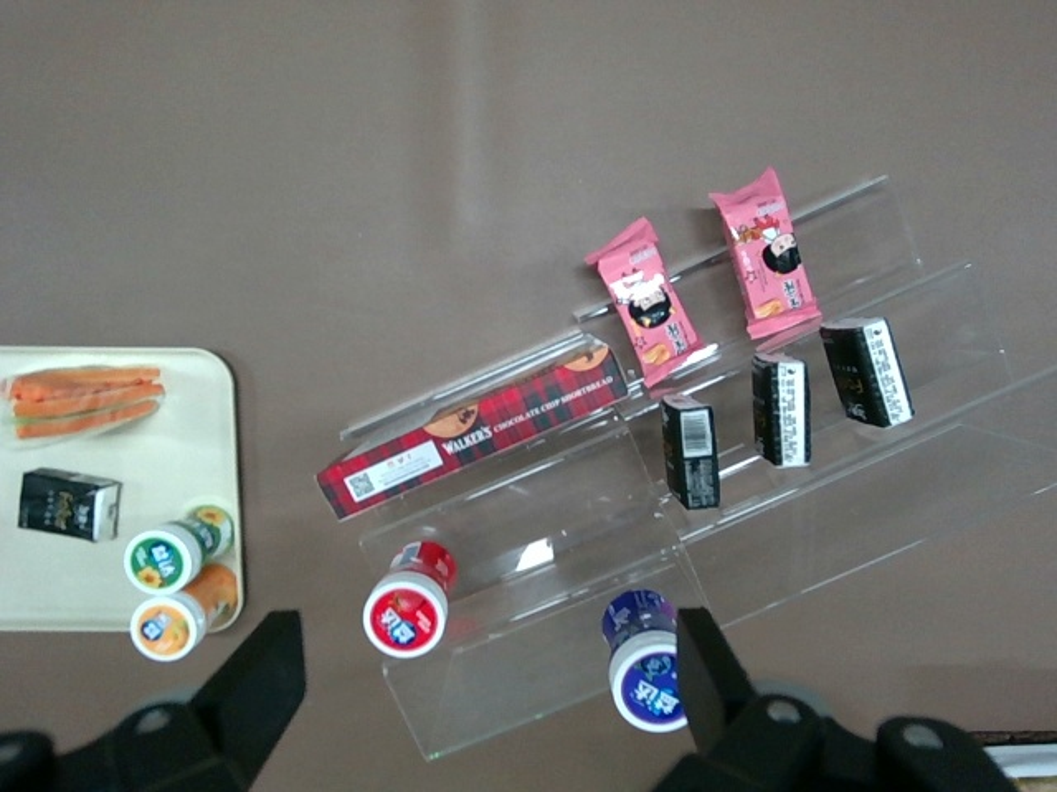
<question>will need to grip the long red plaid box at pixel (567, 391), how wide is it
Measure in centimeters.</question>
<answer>Somewhere near 4.3 cm.</answer>
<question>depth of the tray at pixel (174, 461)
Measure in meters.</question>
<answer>I'd estimate 0.585 m.</answer>
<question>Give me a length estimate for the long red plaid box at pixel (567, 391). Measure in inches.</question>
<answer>9.3 in end to end.</answer>
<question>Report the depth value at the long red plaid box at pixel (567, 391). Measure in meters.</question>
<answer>Roughly 0.465 m from the viewpoint.</answer>
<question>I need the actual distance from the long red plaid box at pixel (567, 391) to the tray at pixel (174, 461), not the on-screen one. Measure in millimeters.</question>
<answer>approx 382 mm</answer>
